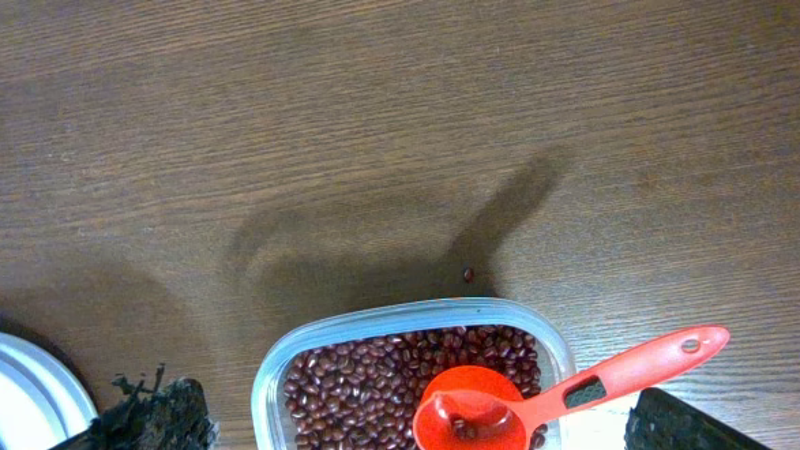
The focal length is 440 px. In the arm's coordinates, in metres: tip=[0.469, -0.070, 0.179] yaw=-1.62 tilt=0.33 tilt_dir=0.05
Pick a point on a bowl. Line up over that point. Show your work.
Bowl: at (447, 312)
Going straight down, the gripper lands at: (435, 269)
Error right in the image ≈ 0.007 m
Error up in the image ≈ -0.009 m
Image right, in the arm's axes = (cos(yaw), sin(yaw)) = (cos(-1.62), sin(-1.62)) = (-0.049, -0.999)
Image up, in the arm's axes = (-sin(yaw), cos(yaw)) = (0.999, -0.049)
Move = error right × image right + error up × image up = 0.007 × (-0.049, -0.999) + (-0.009) × (0.999, -0.049) = (-0.009, -0.007) m
Target = tip + move = (0.469, -0.070) + (-0.009, -0.007) = (0.460, -0.077) m
Length of the move = √((-0.009)² + (-0.007)²) = 0.011 m
Lined up before the move (within 0.02 m)? 0.011 < 0.02, so yes
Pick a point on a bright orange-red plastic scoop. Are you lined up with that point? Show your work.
Bright orange-red plastic scoop: at (469, 394)
Going straight down, the gripper lands at: (435, 269)
Error right in the image ≈ 0.021 m
Error up in the image ≈ -0.060 m
Image right, in the arm's axes = (cos(yaw), sin(yaw)) = (cos(-1.62), sin(-1.62)) = (-0.049, -0.999)
Image up, in the arm's axes = (-sin(yaw), cos(yaw)) = (0.999, -0.049)
Move = error right × image right + error up × image up = 0.021 × (-0.049, -0.999) + (-0.060) × (0.999, -0.049) = (-0.061, -0.018) m
Target = tip + move = (0.469, -0.070) + (-0.061, -0.018) = (0.408, -0.088) m
Length of the move = √((-0.061)² + (-0.018)²) = 0.064 m
Lined up (within 0.02 m)? 0.064 ≥ 0.02, so no
